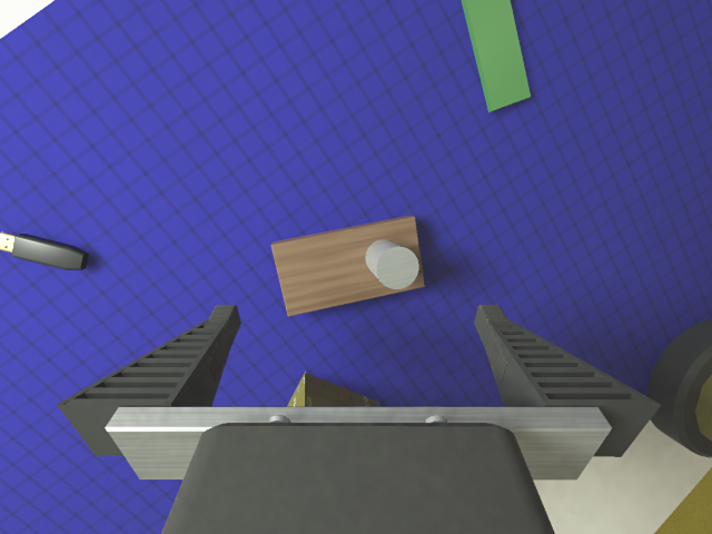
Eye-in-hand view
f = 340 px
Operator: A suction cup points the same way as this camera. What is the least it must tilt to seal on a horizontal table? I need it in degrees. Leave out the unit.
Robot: 14
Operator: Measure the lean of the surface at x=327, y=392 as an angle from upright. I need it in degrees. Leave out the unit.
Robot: 0
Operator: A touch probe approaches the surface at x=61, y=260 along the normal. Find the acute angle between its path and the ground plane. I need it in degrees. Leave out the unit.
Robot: 89
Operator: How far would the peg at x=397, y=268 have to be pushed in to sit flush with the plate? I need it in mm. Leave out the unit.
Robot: 27
